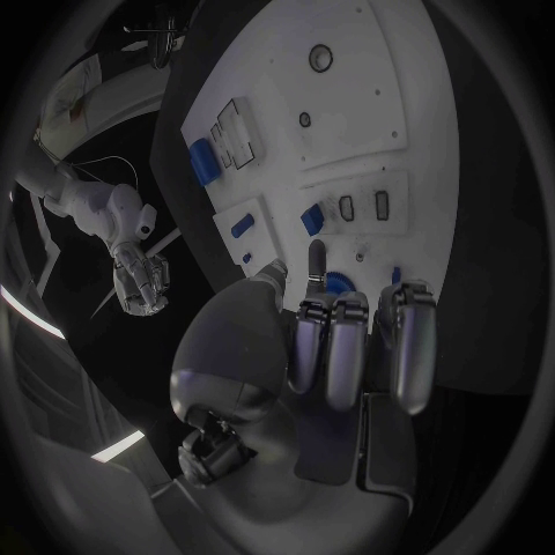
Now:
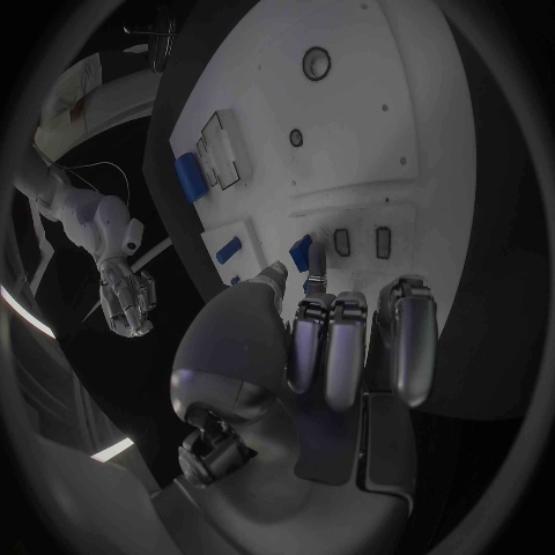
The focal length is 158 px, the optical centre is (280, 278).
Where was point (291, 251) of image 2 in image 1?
[303, 217]
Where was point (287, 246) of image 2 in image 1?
[297, 216]
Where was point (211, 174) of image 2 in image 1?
[225, 156]
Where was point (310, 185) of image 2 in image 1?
[317, 159]
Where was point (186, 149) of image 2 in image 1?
[199, 136]
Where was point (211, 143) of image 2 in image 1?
[226, 128]
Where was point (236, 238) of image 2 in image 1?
[249, 215]
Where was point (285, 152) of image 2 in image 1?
[295, 132]
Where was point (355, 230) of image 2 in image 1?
[357, 196]
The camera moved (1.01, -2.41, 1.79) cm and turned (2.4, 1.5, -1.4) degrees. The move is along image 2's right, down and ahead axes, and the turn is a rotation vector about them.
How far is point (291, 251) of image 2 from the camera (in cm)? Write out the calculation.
In image 1: (303, 217)
Lens distortion: too large to triangulate
Depth by eye ≈ 14.2 cm
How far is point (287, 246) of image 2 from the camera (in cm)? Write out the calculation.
In image 1: (297, 216)
Lens distortion: too large to triangulate
Depth by eye ≈ 18.7 cm
